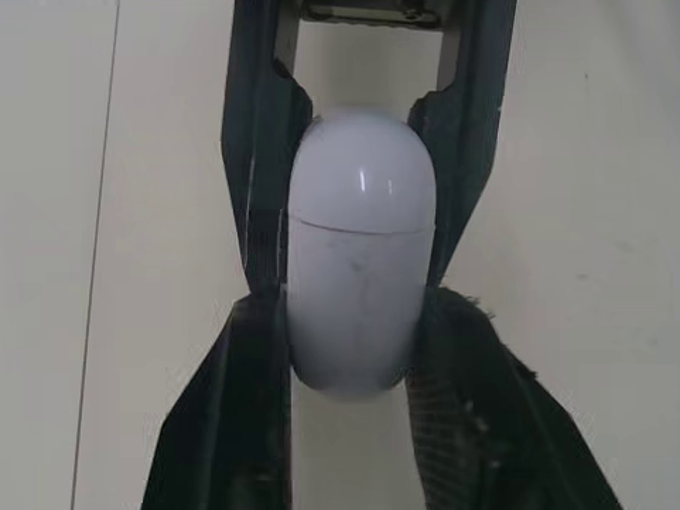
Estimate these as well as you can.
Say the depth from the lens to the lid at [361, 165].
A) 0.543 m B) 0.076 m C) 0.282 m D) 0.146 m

B)

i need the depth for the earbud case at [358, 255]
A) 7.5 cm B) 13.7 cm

A)

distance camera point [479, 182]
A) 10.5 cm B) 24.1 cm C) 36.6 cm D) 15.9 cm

A)

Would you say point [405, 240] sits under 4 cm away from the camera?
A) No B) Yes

A)

